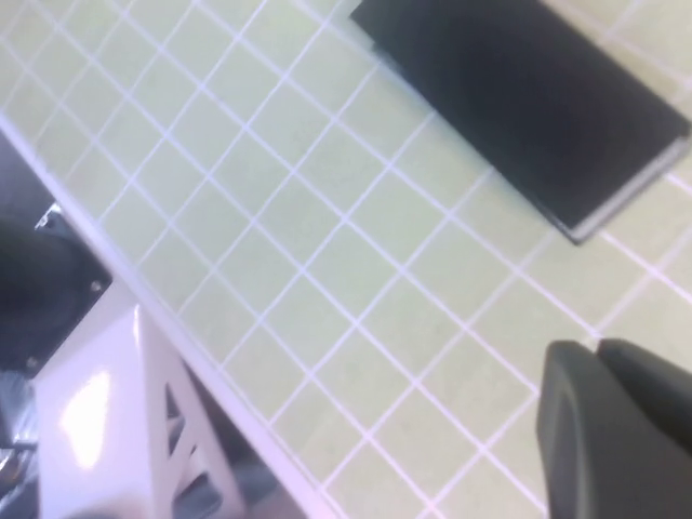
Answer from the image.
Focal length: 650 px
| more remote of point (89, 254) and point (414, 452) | point (89, 254) |
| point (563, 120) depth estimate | 31.4 cm |
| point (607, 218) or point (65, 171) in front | point (607, 218) |
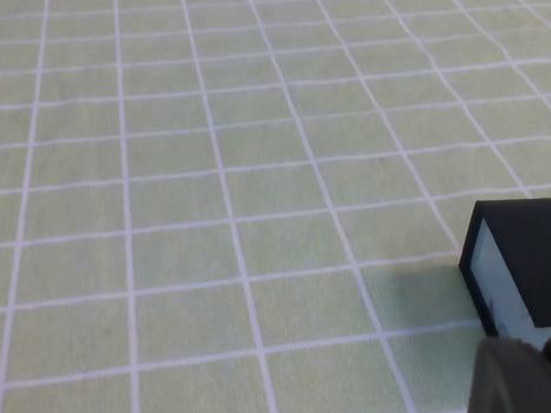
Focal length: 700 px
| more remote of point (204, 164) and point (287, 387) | point (204, 164) |
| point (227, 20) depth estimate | 50.7 cm |
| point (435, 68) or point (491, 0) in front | point (435, 68) |
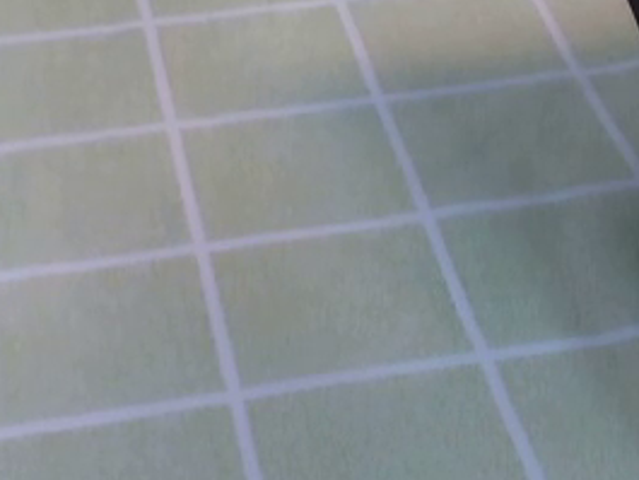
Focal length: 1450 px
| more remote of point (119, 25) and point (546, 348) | point (119, 25) |
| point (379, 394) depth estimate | 28.3 cm |
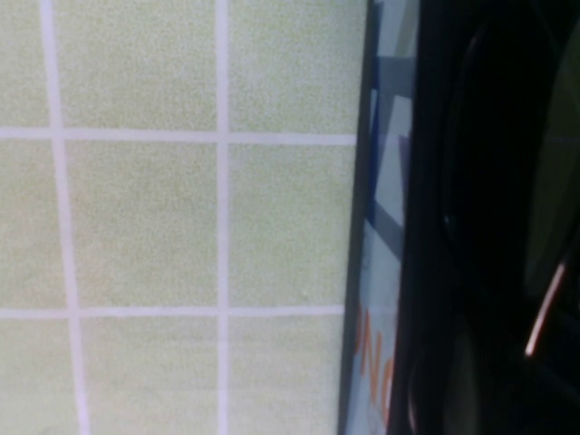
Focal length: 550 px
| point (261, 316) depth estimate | 14.9 cm |
